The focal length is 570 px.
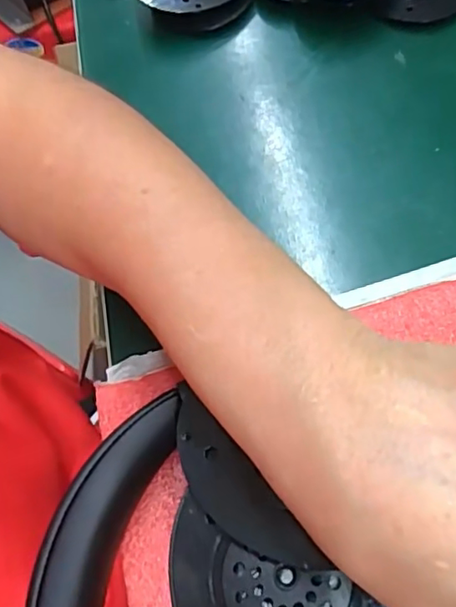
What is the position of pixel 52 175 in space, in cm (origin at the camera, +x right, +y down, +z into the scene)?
(-6.2, -4.6, 21.1)

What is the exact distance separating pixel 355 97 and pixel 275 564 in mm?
242

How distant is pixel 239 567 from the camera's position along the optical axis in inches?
7.37

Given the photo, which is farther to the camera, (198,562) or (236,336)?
(198,562)

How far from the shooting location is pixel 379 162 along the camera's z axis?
0.956 feet

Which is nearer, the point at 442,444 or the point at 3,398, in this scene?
the point at 442,444

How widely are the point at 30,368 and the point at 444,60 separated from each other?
285 millimetres

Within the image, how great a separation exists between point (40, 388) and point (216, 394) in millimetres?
185

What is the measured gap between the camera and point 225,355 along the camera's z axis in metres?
0.158

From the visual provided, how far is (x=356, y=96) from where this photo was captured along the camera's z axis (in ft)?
1.020

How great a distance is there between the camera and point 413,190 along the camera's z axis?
281 mm

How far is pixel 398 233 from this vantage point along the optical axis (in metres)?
0.271

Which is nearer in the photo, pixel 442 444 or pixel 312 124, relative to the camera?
pixel 442 444

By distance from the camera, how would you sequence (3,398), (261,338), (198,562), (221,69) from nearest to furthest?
1. (261,338)
2. (198,562)
3. (3,398)
4. (221,69)

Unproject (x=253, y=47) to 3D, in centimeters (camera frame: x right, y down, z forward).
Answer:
(1.6, -15.8, 34.4)

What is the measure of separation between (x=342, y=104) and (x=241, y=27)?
0.092 m

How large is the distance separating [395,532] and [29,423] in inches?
8.14

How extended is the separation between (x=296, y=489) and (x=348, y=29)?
0.291m

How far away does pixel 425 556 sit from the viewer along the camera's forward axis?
13.0 centimetres

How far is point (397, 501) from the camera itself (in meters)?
0.132

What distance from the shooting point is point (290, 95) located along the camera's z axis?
321 millimetres

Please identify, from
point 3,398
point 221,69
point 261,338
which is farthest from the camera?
point 221,69

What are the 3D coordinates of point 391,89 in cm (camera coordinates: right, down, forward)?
(9.2, -12.1, 30.9)
